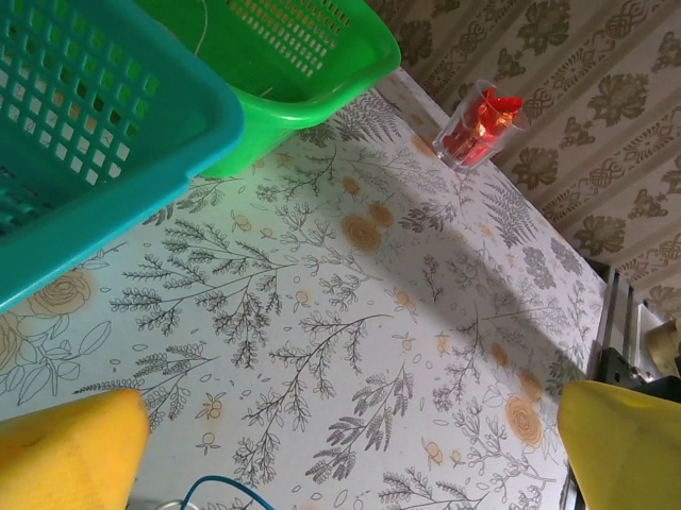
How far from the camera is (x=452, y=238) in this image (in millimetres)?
431

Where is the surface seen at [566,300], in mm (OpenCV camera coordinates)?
(265, 53, 491)

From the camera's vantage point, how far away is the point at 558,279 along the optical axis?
1.674 ft

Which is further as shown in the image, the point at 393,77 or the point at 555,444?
the point at 393,77

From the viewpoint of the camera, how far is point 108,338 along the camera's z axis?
0.205m

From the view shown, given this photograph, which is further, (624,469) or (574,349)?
(574,349)

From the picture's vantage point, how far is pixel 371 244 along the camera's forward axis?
0.356 meters

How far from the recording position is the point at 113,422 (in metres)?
0.083

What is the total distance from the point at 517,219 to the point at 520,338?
0.207 metres

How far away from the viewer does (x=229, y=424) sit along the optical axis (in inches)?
8.39

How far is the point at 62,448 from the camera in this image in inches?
2.71

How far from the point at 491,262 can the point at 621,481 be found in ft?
1.276

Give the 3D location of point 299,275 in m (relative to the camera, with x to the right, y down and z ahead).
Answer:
(-0.032, 0.014, 0.294)

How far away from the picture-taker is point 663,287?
60.7 centimetres

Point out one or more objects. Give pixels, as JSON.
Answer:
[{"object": "blue cable", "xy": [214, 478]}]

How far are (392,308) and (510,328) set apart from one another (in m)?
0.143

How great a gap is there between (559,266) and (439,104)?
32.8 cm

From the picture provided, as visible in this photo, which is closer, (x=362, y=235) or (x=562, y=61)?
(x=362, y=235)
